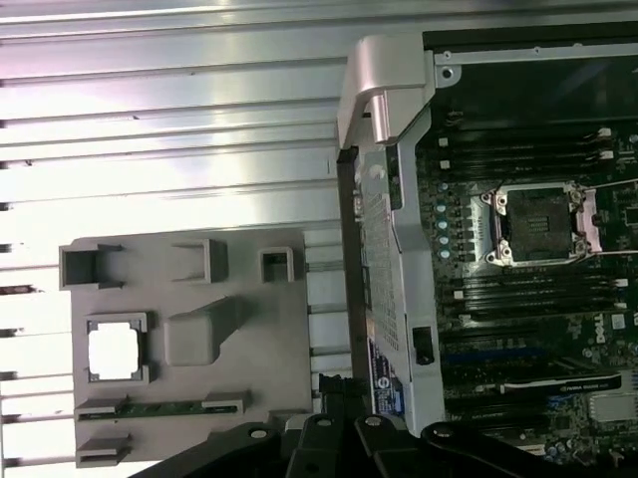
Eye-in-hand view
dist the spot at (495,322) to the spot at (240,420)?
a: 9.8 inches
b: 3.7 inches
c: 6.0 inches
a
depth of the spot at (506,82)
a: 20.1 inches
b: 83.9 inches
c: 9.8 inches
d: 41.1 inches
c
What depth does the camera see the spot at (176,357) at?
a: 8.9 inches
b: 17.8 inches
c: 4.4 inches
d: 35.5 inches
a
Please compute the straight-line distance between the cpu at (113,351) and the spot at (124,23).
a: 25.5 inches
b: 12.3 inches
b
